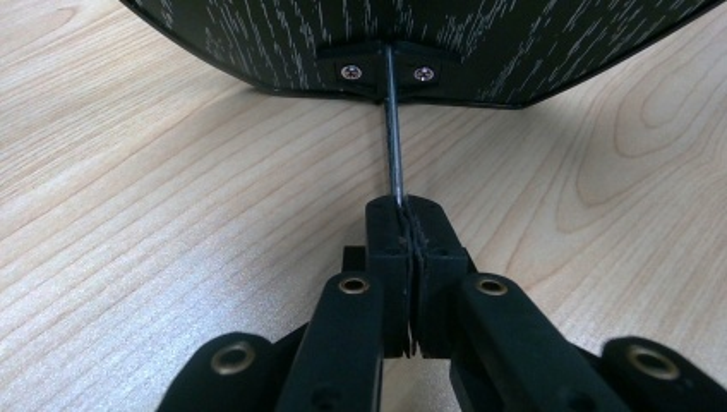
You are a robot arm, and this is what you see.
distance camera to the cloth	Not in the image
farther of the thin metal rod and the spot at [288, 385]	The thin metal rod
